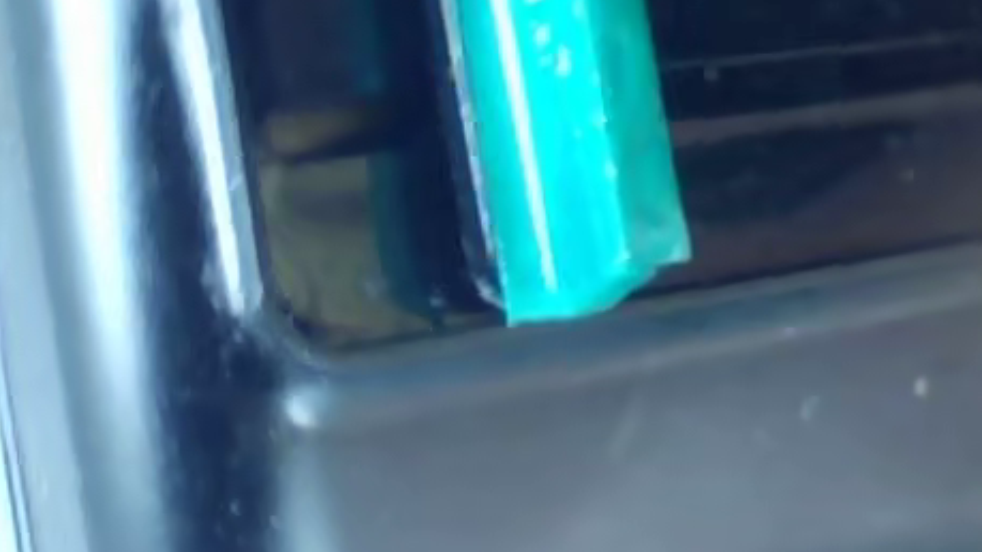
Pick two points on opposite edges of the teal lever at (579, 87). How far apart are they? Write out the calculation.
True span ~ 2.8 cm
Edges: (454, 111), (658, 73)
Apparent span = sqrt((658 - 454)**2 + (111 - 73)**2) = 208 px
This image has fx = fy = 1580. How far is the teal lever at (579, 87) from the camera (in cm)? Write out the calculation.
Distance = focal length * true span / apparent span = 1580 * 2.8 / 208 = 21.3 cm
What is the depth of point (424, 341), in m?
0.20
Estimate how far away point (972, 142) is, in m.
0.26
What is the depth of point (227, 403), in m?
0.20
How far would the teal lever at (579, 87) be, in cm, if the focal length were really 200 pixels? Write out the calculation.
Distance = focal length * true span / apparent span = 200 * 2.8 / 208 = 2.7 cm
